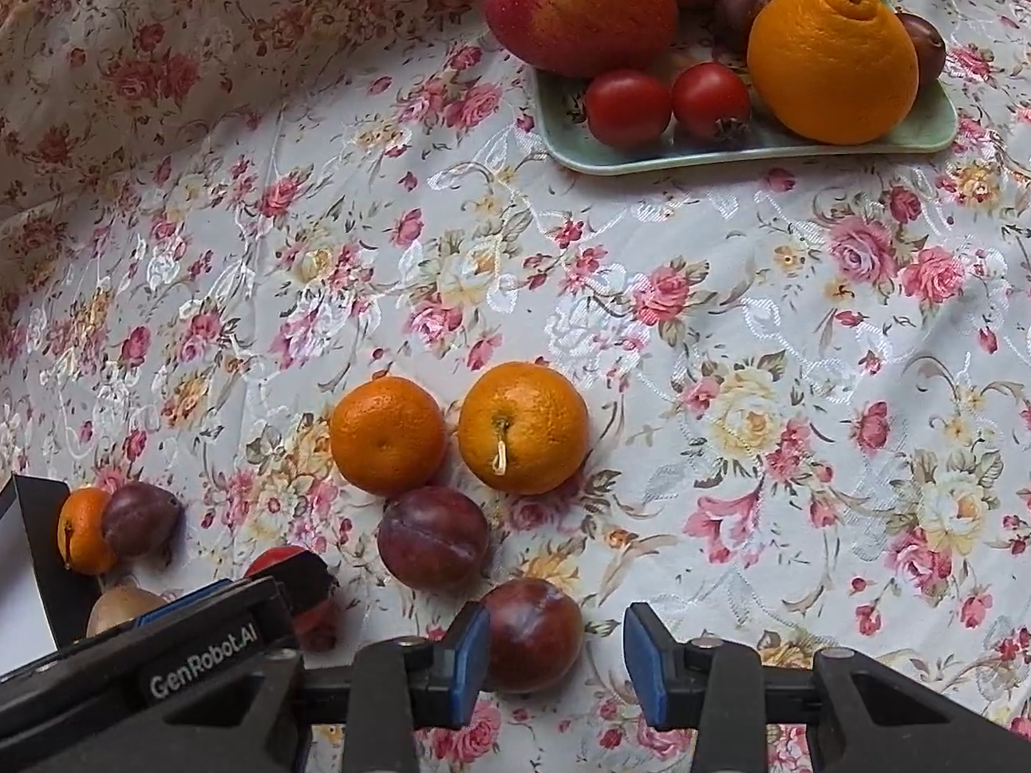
Operator: Between the plum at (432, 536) and the cherry tomato at (628, 104), which has the smaller pixel column number, counting from the image's left edge: the cherry tomato at (628, 104) or the plum?
Robot: The plum
Operator: Suppose the robot picks up the plum, then the cherry tomato at (628, 104). Which way does its hand move between the picks, right or left?
Robot: Right
Operator: If the picture were mirrored top-to-bottom, would the plum then sit nearer the top edge than the apple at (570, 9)?
Robot: Yes
Operator: Calling sorted(objects, key=lambda o: o.y) on pixel coordinates with y pointing down, which is last, the cherry tomato at (628, 104) or the plum?
Robot: The plum
